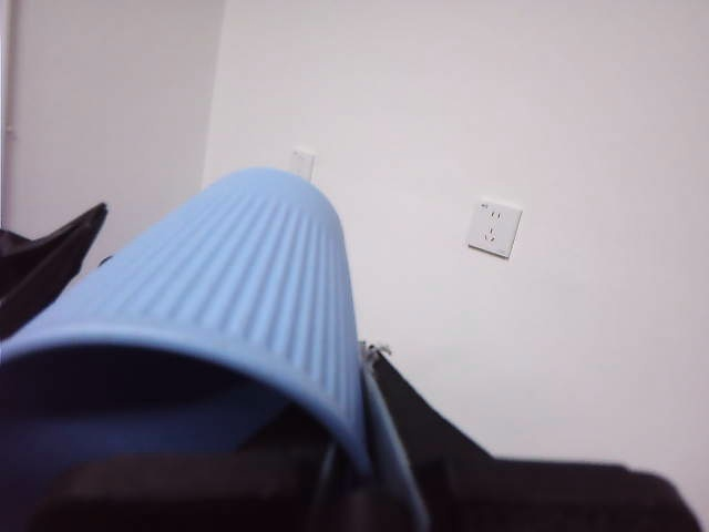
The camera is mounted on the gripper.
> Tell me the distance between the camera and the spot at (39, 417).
116 millimeters or so.
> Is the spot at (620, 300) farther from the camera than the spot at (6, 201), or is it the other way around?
The spot at (6, 201) is farther.
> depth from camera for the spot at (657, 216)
Around 710 millimeters.
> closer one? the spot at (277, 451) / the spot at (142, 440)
The spot at (277, 451) is in front.
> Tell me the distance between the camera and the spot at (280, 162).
Depth: 1145 millimeters.
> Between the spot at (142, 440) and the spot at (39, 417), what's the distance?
The distance is about 28 millimeters.
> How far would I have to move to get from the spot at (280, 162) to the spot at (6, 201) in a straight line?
About 626 millimeters, straight-line.
